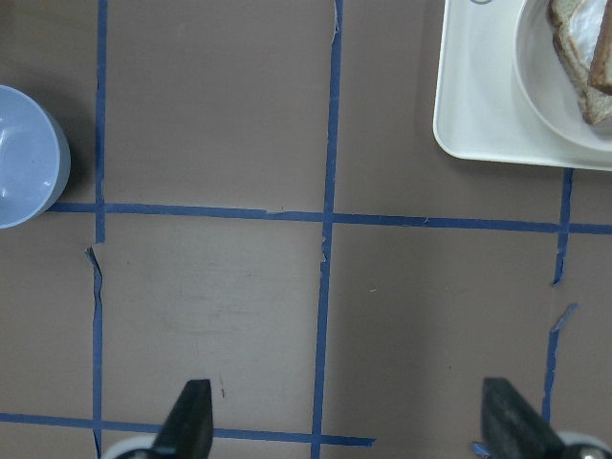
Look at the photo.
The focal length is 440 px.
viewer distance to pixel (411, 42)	44.6 centimeters.
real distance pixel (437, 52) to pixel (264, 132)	19.3 centimeters.
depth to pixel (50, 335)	48.2 centimeters.
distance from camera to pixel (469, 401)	46.6 centimeters.
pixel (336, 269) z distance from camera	46.5 centimeters.
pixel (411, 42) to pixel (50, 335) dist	49.3 centimeters.
